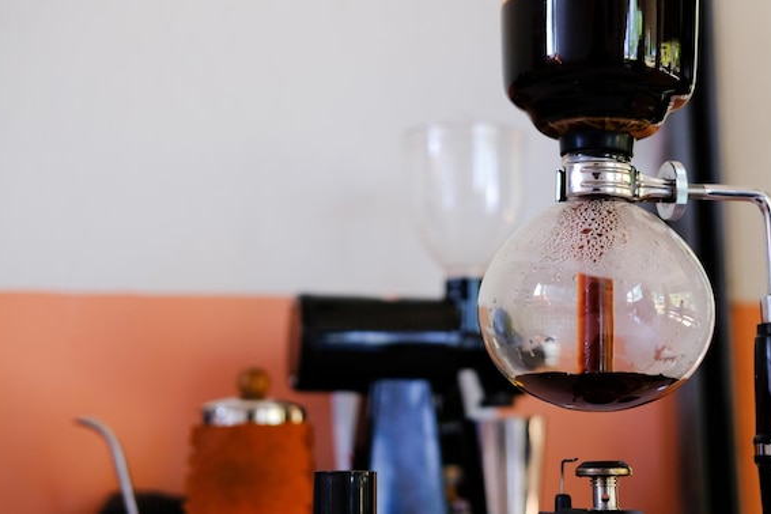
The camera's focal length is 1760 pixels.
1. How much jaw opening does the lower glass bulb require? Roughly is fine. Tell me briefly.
0.11 metres or so.
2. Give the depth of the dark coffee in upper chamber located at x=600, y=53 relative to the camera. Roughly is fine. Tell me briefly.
Close to 0.82 metres.
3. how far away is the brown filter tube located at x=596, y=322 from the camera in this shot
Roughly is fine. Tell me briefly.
It's 0.81 metres away.
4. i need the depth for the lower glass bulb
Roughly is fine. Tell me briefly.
The depth is 0.81 metres.
